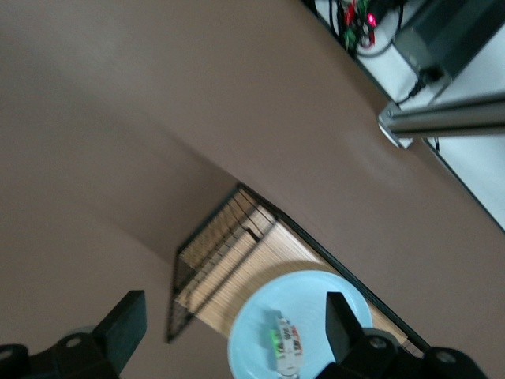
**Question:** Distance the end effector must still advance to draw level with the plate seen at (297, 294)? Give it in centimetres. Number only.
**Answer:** 20.5

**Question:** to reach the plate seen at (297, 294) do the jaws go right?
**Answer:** yes

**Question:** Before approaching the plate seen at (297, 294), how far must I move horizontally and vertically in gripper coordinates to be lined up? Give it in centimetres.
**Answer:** right by 6.2, down by 8.0

